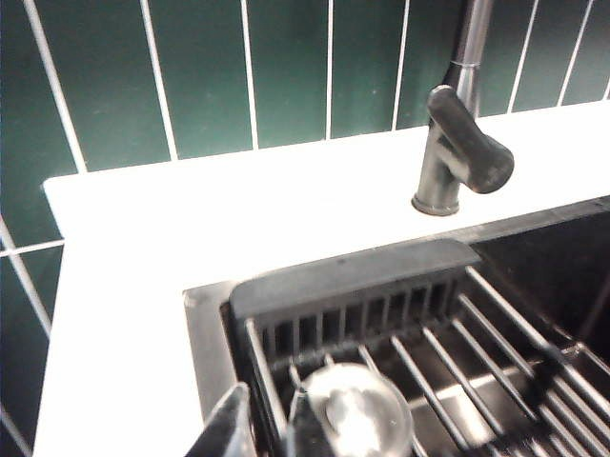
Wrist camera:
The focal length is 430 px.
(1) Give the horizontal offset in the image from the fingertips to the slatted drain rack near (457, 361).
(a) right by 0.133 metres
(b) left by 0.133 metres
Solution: a
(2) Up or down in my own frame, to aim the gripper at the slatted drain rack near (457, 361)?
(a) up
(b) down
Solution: b
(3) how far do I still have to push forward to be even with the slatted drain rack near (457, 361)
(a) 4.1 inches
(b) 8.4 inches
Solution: b
